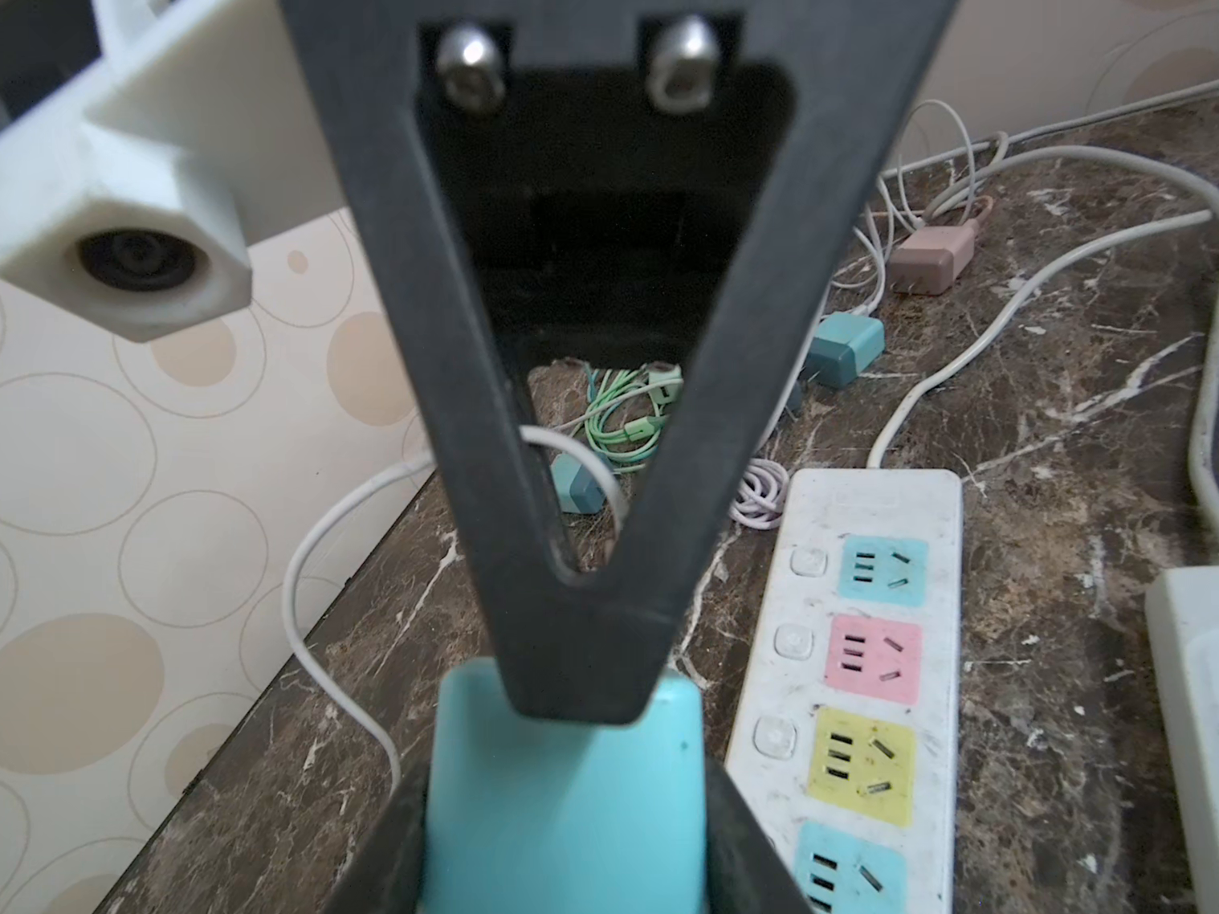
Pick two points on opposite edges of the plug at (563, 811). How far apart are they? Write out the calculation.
Real size: about 3.9 cm
Edges: (426, 811), (705, 811)
Size in the image = 705 - 426 = 279 px
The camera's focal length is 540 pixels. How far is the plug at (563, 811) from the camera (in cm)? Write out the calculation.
Distance = focal length * real size / size in the image = 540 * 3.9 / 279 = 7.5 cm
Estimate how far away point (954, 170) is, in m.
0.483
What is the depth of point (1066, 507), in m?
0.260
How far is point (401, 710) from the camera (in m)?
0.365
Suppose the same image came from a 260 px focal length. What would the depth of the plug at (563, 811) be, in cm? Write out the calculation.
Distance = focal length * real size / size in the image = 260 * 3.9 / 279 = 3.6 cm
